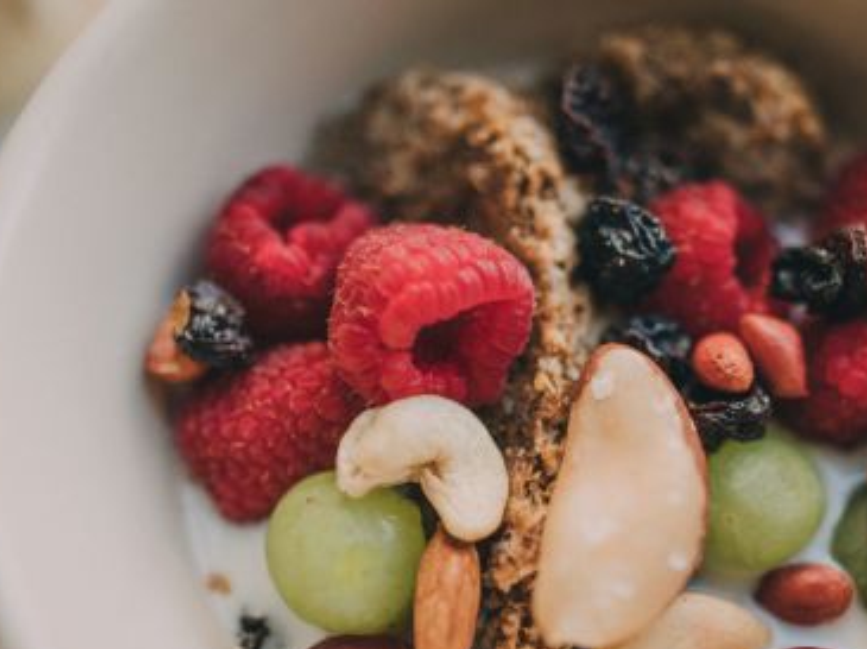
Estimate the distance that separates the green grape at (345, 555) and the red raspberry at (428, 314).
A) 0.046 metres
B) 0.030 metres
B) 0.030 metres
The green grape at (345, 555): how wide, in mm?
18 millimetres
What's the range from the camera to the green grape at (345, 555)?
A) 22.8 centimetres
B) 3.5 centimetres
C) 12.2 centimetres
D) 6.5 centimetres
A) 22.8 centimetres
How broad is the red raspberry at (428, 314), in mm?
20 millimetres
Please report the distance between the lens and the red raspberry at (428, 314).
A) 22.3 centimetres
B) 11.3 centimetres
A) 22.3 centimetres
